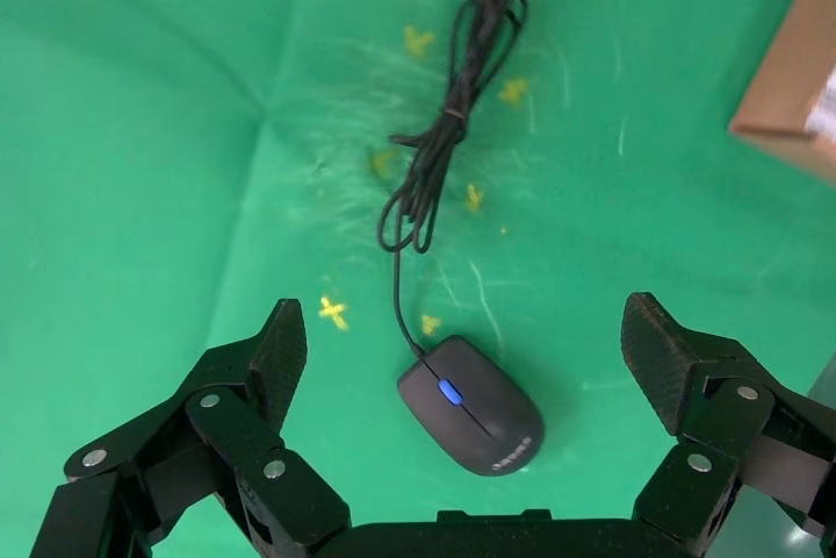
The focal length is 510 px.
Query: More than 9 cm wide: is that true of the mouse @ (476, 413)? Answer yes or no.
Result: No
